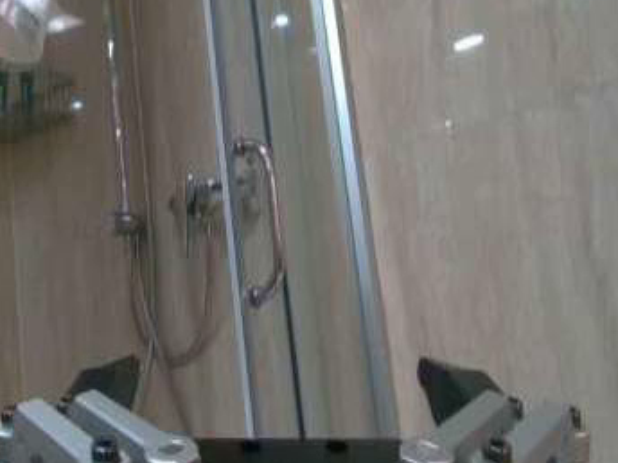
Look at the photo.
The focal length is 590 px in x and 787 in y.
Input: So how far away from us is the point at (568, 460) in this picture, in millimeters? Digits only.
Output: 165
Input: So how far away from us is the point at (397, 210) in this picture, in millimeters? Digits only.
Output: 1043
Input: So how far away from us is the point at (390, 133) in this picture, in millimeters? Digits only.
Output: 1054
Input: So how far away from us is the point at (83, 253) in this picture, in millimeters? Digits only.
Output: 1284
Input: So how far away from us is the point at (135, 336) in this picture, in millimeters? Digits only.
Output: 1221
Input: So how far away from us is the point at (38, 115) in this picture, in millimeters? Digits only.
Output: 1293
